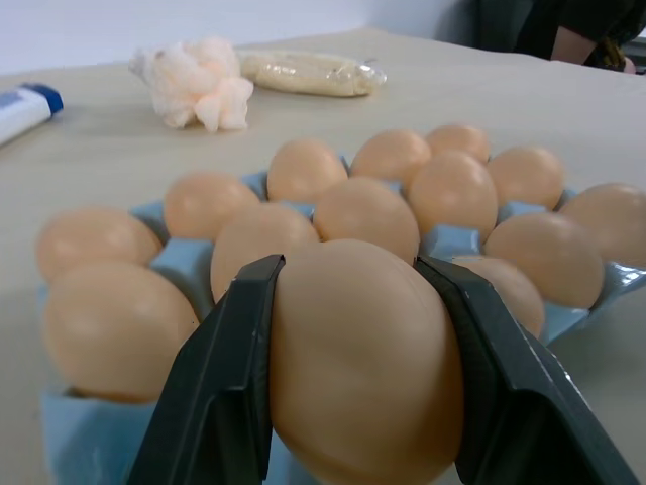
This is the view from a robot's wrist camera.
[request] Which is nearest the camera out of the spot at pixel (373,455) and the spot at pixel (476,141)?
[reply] It looks like the spot at pixel (373,455) is nearer.
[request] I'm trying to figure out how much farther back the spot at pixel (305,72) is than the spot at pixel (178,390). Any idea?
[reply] Roughly 352 mm.
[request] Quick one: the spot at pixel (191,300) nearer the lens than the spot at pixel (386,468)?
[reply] no
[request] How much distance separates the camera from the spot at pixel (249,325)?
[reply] 68 mm, roughly.
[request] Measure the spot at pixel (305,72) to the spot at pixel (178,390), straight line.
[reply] Just about 406 mm.
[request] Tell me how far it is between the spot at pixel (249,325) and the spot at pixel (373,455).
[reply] My estimate is 30 mm.
